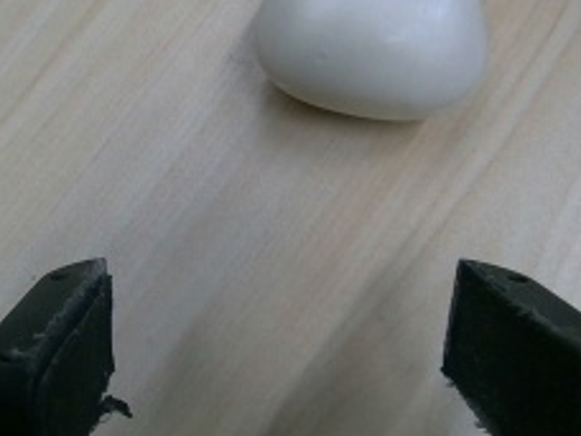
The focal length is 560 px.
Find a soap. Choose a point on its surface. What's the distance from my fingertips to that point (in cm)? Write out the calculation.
Where the fingertips would meet: pixel (279, 299), depth ≈ 11.4 cm
Soap: pixel (375, 34), depth ≈ 11.4 cm
Forward = object depth - fingertip depth = 11.4 - 11.4 = 0.0 cm
Right of the fingertips ≈ 2.0 cm
Down from the fingertips ≈ -5.5 cm
Distance = √(forward² + right² + down²) = √(0.0² + 2.0² + (-5.5)²) = 5.9 cm
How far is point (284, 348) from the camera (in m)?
0.13
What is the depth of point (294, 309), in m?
0.13
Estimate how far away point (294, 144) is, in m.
0.14
